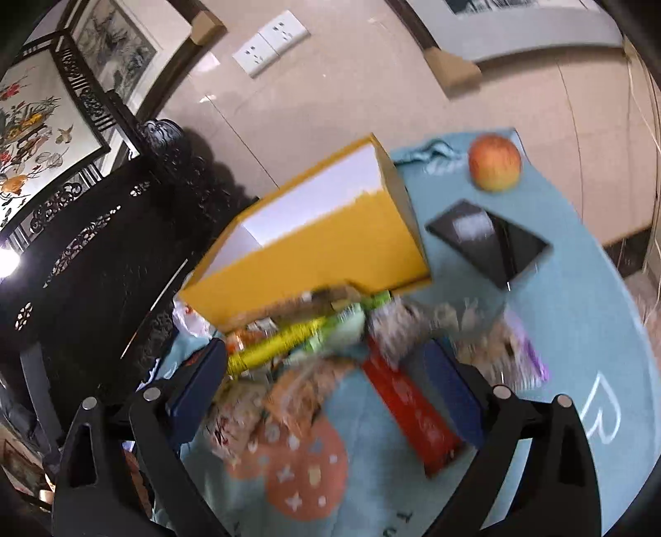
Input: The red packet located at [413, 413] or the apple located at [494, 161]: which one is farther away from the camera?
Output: The apple.
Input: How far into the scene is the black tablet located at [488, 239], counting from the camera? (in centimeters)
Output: Approximately 22.6 centimeters.
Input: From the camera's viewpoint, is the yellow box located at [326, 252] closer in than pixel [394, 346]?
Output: No.
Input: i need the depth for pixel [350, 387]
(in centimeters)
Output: Approximately 21.6 centimeters.
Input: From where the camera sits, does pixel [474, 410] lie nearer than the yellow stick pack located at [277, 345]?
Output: Yes.
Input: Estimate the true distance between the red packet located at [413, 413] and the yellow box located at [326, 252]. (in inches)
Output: Approximately 6.2 inches.
